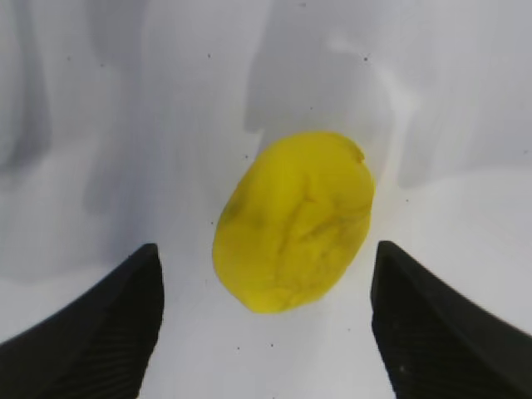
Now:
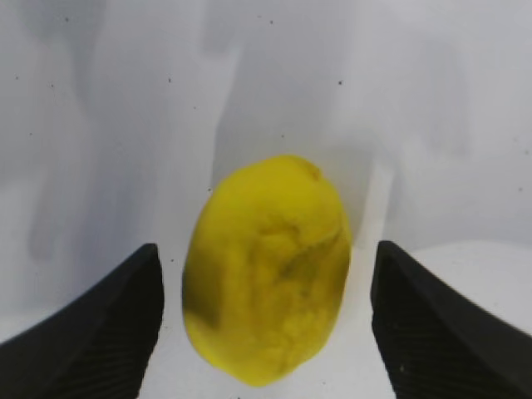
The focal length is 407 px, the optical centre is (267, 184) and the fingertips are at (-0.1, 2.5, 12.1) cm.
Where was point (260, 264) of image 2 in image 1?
[293, 224]
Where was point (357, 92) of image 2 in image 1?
[381, 68]
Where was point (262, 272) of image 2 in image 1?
[294, 229]
